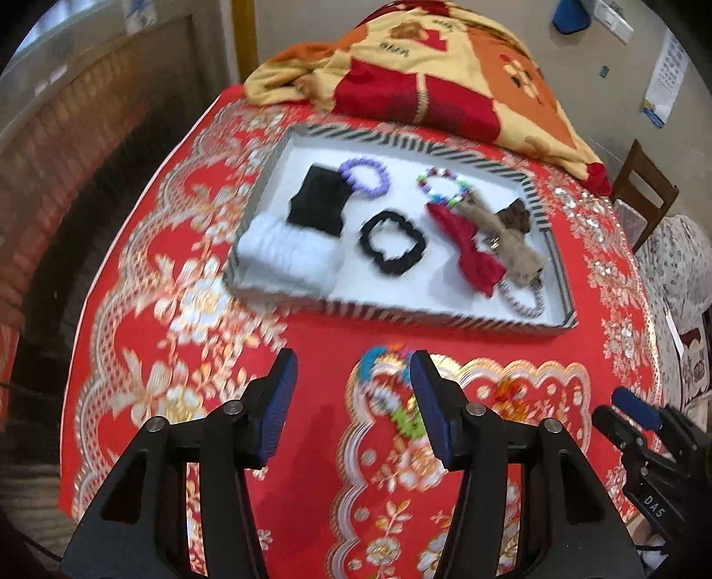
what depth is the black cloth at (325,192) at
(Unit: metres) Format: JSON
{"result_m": 0.228}
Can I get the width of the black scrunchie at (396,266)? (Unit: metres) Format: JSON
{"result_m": 0.059}
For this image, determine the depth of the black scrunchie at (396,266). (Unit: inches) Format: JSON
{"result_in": 9.4}
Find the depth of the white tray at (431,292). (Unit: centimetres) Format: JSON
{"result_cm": 24.2}
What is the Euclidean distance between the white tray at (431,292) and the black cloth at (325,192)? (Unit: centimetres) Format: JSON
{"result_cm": 13.0}
